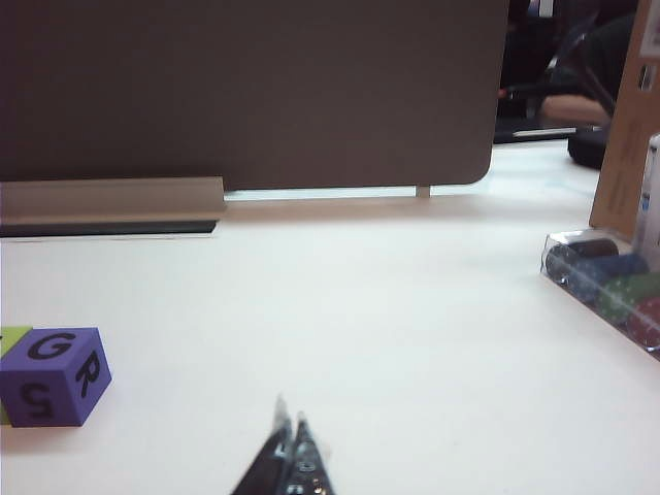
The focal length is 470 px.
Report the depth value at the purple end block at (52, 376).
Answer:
about 0.314 m
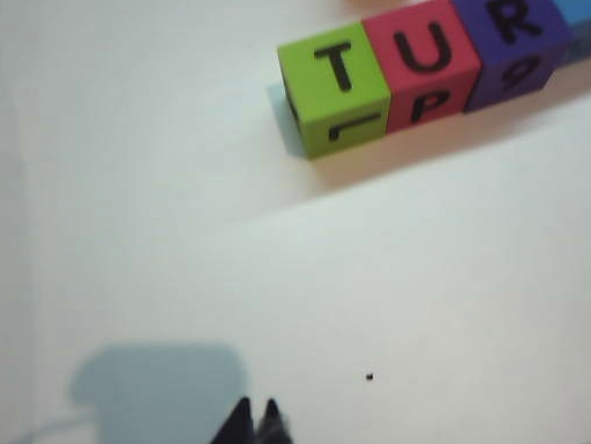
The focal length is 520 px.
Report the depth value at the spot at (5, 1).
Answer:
about 0.381 m
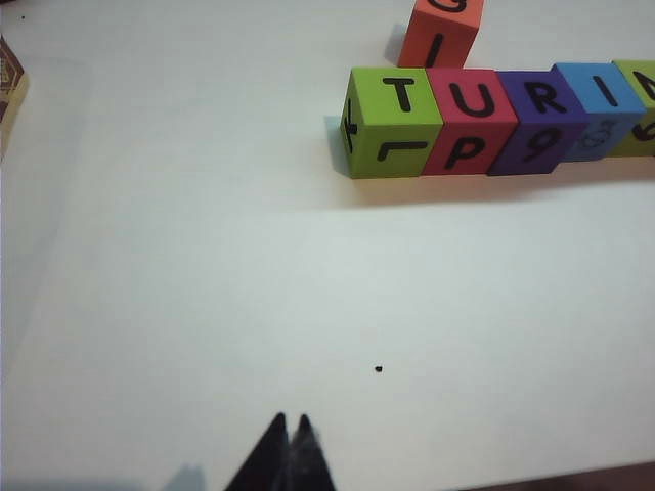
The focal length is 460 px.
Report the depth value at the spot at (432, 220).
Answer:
about 0.307 m
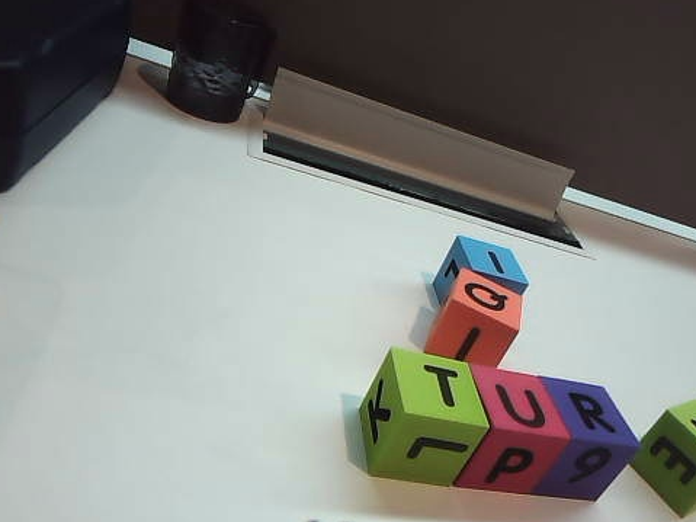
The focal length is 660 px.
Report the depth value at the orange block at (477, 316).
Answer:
about 0.440 m
